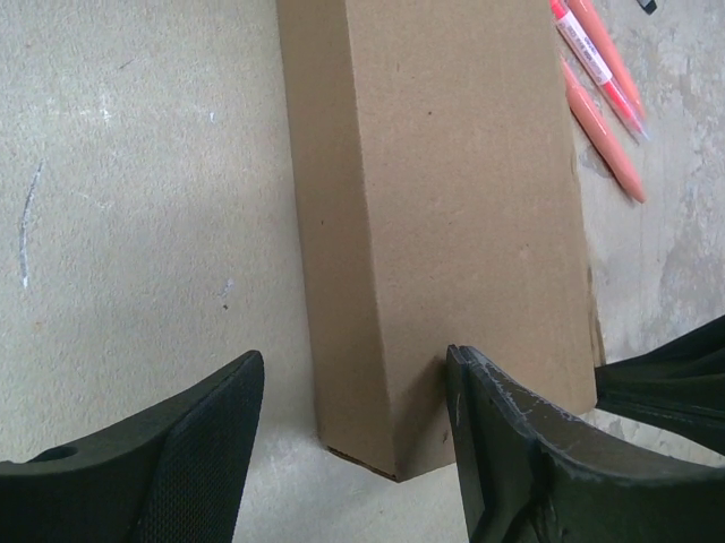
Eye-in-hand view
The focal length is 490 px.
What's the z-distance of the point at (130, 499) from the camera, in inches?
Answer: 3 inches
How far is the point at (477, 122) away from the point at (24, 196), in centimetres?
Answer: 14 centimetres
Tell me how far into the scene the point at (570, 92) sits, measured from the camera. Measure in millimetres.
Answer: 266 millimetres
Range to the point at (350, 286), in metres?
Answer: 0.15 metres
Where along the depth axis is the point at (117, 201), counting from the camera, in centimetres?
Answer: 15 centimetres
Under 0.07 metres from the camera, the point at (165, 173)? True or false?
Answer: false
